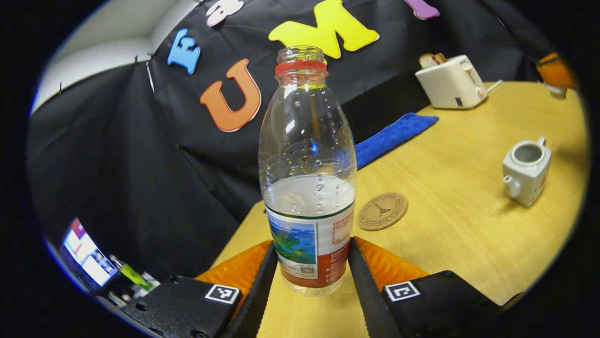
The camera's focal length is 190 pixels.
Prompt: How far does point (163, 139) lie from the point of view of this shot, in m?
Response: 0.730 m

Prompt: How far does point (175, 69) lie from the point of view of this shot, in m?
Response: 0.692 m

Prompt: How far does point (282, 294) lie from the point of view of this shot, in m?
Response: 0.214 m

